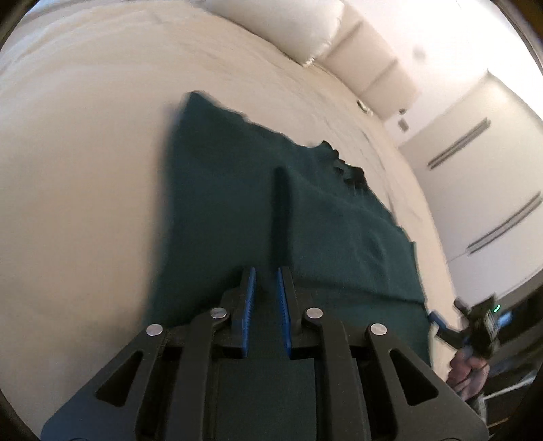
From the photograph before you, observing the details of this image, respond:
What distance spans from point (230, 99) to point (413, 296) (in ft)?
1.374

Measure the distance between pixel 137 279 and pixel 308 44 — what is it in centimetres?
103.5

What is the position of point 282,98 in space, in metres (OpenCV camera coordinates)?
(0.035, -0.250, 0.376)

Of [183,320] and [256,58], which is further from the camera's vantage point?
[256,58]

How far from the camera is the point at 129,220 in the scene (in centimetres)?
11.1

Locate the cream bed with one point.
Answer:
(84,170)

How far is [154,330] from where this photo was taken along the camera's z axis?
0.211ft

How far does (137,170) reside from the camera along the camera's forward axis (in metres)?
0.128

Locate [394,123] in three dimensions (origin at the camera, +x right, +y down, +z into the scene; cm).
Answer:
(163.0, -123.8, 209.9)

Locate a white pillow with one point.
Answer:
(281, 30)

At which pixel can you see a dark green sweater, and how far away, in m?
[322,230], 0.191 m

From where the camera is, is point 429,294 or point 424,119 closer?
point 429,294

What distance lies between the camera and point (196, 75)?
24.2 centimetres

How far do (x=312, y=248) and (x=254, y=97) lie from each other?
26.7 centimetres

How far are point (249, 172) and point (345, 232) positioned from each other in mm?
124

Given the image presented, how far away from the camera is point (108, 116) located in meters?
0.128

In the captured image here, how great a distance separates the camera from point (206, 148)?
157 millimetres

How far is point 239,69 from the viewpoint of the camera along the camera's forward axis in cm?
34.4

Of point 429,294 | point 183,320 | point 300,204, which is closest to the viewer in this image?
point 183,320

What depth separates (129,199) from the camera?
0.116 metres
